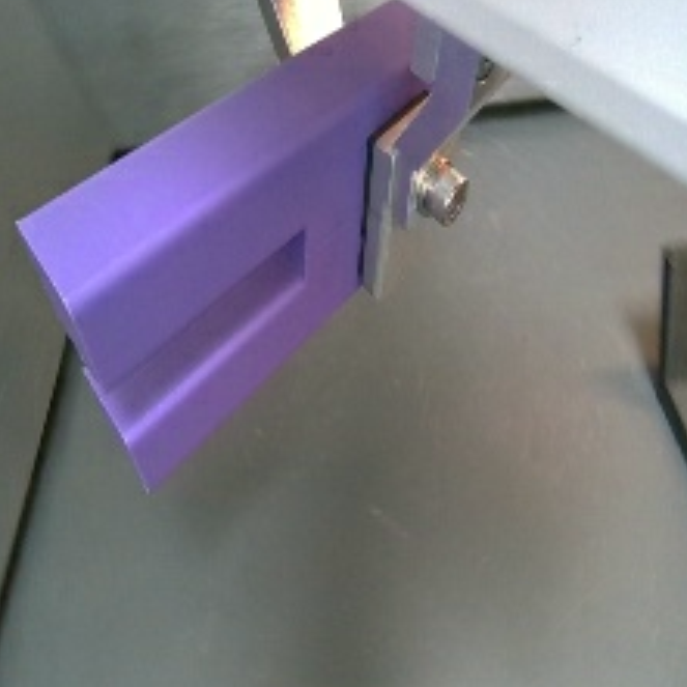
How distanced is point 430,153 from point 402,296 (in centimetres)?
10.0

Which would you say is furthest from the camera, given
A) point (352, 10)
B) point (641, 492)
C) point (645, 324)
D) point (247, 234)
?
point (352, 10)

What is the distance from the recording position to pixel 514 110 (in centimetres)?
28.6

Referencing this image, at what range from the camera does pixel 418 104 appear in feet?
0.448

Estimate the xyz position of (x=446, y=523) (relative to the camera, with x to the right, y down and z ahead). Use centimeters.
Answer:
(3.7, 4.9, 17.7)

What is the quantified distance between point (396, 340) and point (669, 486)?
110 millimetres

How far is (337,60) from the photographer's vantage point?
0.412 ft

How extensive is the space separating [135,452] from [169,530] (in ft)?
0.242

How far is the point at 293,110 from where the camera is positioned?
11.4 centimetres

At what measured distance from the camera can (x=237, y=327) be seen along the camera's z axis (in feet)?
0.413

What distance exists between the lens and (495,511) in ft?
0.586

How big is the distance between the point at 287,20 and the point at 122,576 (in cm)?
15.3

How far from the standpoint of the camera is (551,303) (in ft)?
0.733

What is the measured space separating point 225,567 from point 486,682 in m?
0.090

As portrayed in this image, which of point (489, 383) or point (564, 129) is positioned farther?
point (564, 129)

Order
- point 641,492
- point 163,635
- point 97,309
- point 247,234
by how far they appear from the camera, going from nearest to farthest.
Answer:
point 97,309
point 247,234
point 163,635
point 641,492

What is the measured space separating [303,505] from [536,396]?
0.100 metres

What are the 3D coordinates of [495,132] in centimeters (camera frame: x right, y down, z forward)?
(8.8, -9.2, 28.3)

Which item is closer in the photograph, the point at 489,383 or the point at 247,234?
the point at 247,234

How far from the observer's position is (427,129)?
0.411 feet

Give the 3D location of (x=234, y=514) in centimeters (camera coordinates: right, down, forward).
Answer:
(-4.0, 4.8, 18.0)

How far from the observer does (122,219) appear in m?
0.092

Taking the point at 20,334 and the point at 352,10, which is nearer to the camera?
the point at 20,334
